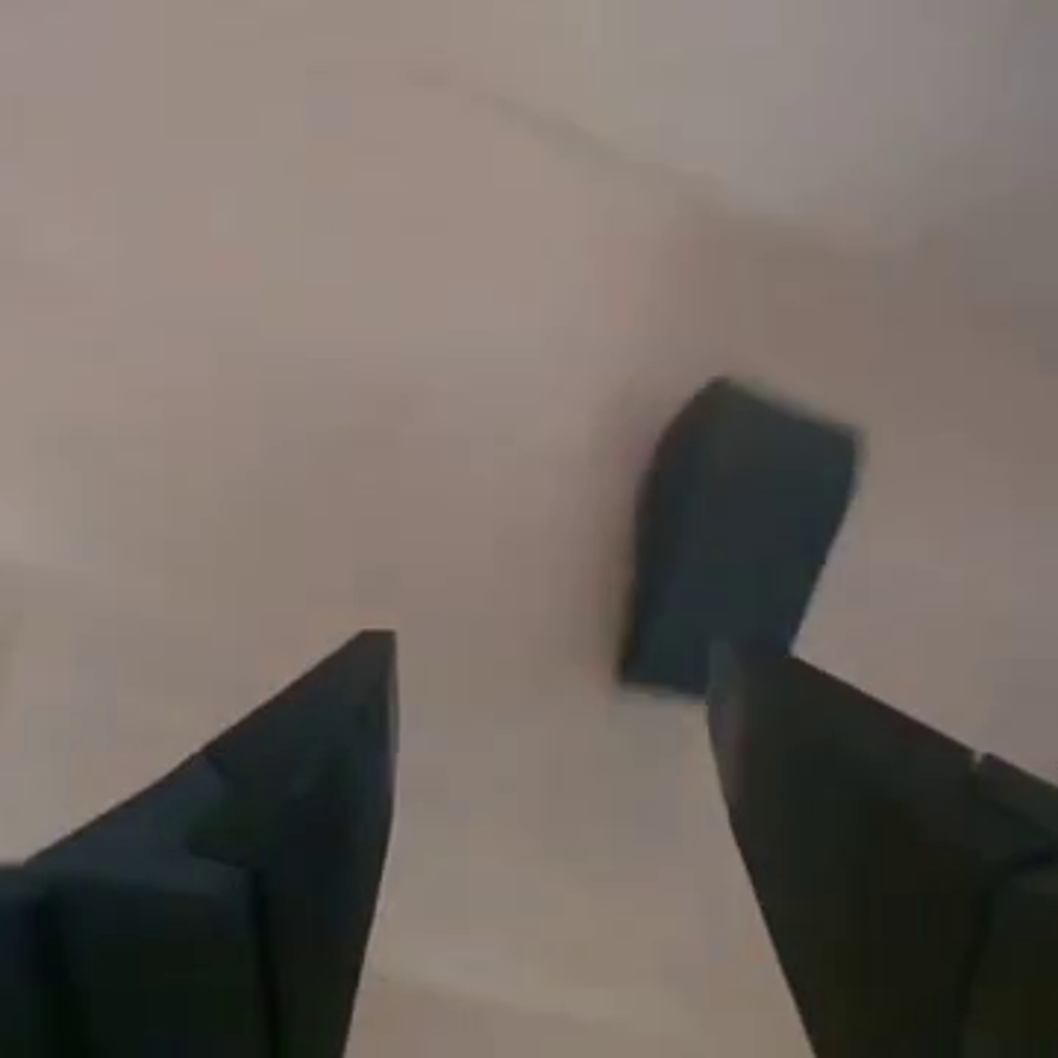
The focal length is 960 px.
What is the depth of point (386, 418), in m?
0.15
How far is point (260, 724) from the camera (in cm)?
7.9
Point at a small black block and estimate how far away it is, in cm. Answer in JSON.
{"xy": [736, 545], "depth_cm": 15.0}
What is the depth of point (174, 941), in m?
0.05
